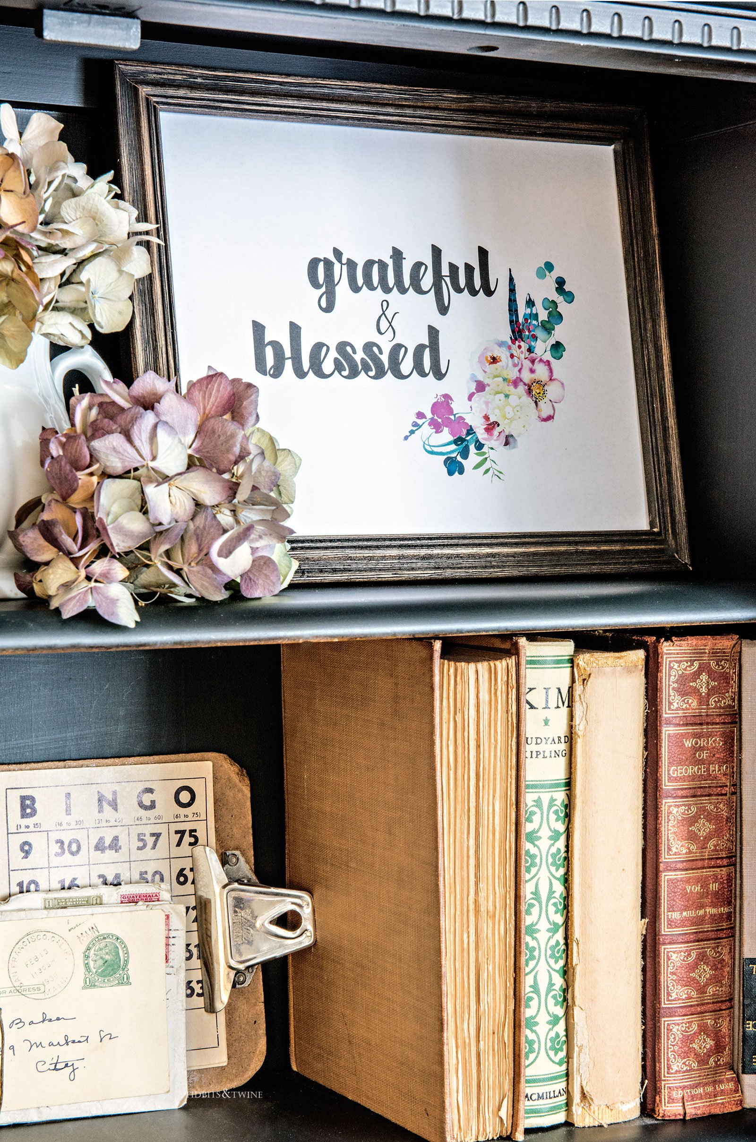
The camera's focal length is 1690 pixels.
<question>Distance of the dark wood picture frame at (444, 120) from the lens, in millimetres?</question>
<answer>800 millimetres.</answer>
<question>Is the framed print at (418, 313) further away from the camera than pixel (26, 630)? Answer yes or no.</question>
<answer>Yes.</answer>
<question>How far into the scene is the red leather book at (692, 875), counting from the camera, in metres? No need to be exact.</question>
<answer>0.76 metres.</answer>
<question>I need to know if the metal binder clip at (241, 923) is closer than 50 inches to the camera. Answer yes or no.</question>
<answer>Yes.</answer>
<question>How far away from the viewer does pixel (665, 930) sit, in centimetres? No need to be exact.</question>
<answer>76 centimetres.</answer>
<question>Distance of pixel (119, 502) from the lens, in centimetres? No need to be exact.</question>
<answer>66 centimetres.</answer>
